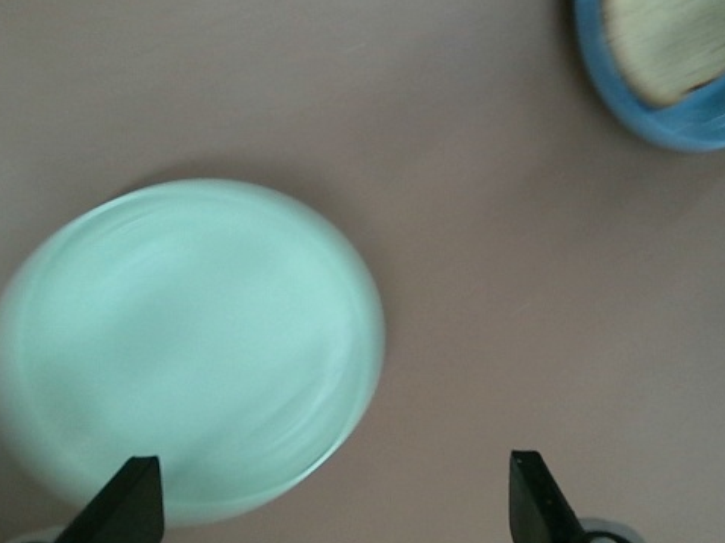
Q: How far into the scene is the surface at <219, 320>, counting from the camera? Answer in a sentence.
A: It's 347 mm away.
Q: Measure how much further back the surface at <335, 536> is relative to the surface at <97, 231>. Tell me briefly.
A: 107 mm behind.
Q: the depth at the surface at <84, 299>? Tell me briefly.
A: Somewhere near 322 mm.
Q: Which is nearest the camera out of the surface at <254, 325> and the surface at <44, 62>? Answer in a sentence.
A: That would be the surface at <44, 62>.
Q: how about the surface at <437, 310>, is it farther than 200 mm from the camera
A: yes
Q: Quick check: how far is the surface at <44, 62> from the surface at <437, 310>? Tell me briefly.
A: Around 265 mm.
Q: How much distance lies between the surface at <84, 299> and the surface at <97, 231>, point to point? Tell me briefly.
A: Straight line: 40 mm.
